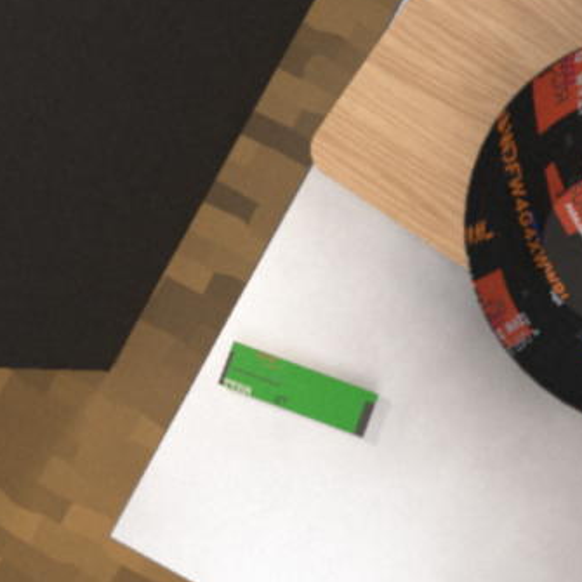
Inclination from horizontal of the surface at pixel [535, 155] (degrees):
48°
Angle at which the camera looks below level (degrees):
84°
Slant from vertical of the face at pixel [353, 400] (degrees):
90°
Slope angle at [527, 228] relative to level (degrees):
46°
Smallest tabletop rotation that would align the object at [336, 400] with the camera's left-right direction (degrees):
20°
